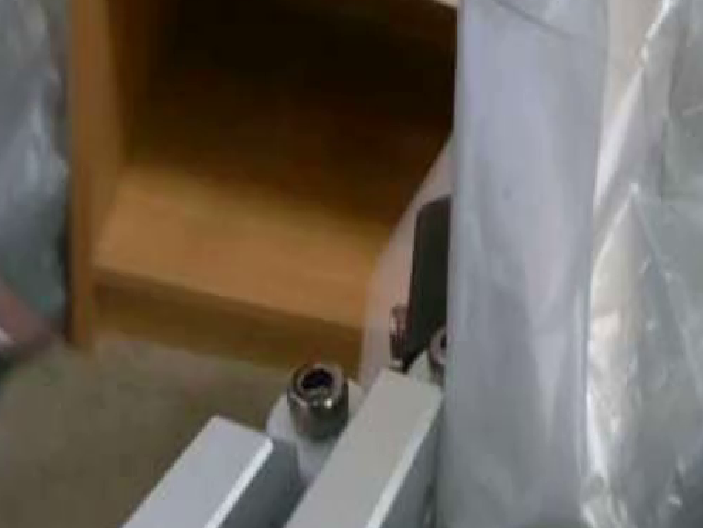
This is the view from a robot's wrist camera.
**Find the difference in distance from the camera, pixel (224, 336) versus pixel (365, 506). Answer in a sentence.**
From the camera, pixel (224, 336) is more distant than pixel (365, 506) by 44.8 cm.

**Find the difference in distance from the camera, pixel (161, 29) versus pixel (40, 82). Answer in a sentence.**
From the camera, pixel (161, 29) is more distant than pixel (40, 82) by 10.5 cm.

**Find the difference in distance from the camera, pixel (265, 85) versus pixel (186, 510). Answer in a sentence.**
From the camera, pixel (265, 85) is more distant than pixel (186, 510) by 52.1 cm.

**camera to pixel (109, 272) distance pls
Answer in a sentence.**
The estimated depth of pixel (109, 272) from the camera is 47.6 cm.

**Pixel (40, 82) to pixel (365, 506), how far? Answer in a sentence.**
Taking depth into account, pixel (40, 82) and pixel (365, 506) are 42.6 cm apart.

